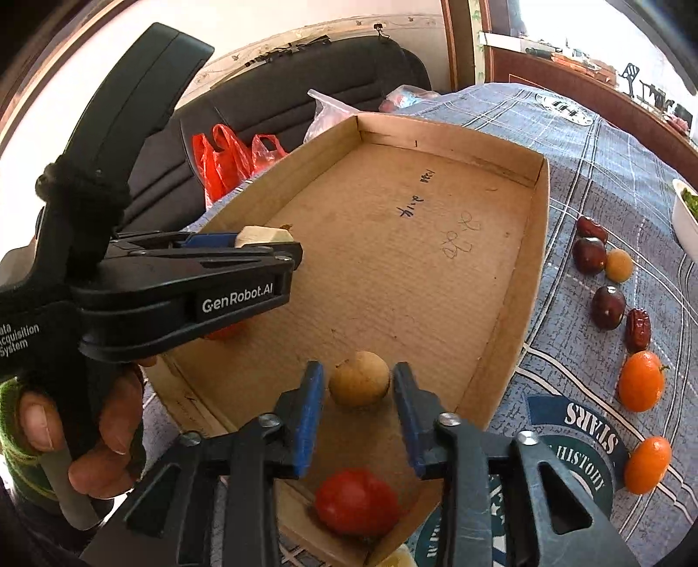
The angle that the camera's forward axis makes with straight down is 35°.
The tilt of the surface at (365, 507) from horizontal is 26°.
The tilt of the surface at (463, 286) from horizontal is 0°.
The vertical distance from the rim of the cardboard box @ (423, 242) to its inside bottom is 2.9 centimetres.
